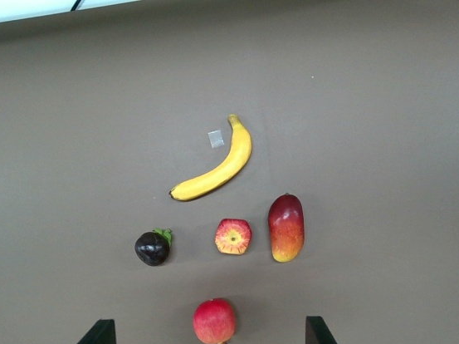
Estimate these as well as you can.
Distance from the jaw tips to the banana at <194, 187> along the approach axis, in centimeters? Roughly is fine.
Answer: I'd say 42 centimeters.
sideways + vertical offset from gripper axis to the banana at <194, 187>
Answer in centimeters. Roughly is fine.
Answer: Go 6 centimeters left and 5 centimeters up.
